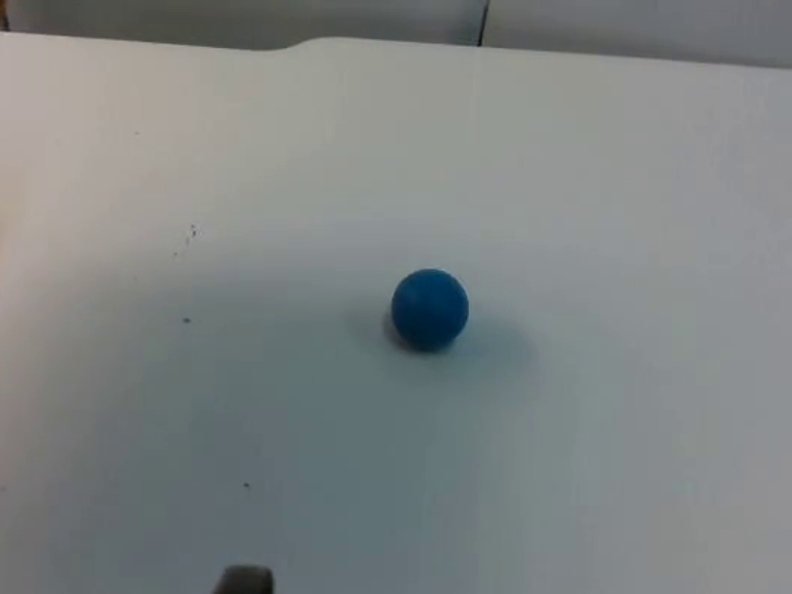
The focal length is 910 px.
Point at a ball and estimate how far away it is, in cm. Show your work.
Position in the image: (429, 312)
Edge pixels: (429, 268), (429, 352)
Span in pixels = 352 − 268 = 84 px
Physical span ≈ 4.6 cm
Distance from the camera = focal length × physical span / span in pixels = 910 × 4.6 / 84 = 49.8 cm
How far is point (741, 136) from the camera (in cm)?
64.0
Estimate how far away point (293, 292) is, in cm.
52.8
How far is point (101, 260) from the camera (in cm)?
53.5
